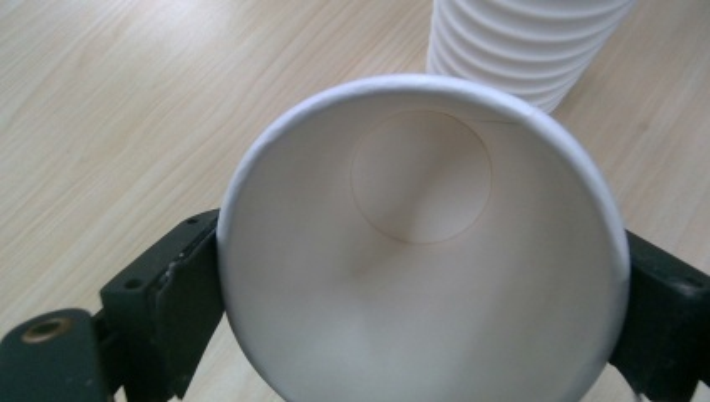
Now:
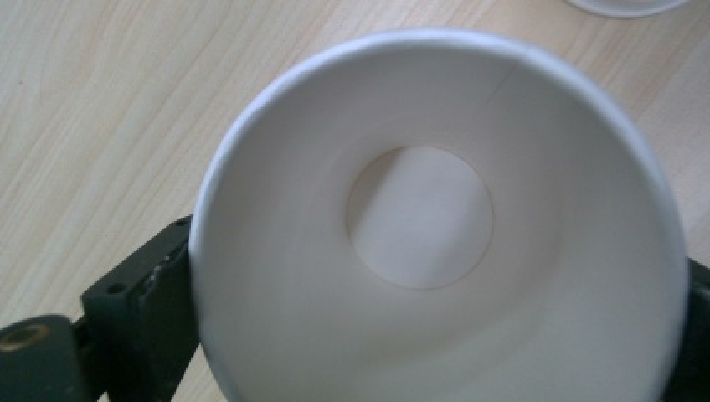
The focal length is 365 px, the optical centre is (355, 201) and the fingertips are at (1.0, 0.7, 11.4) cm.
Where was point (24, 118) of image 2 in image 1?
[61, 175]
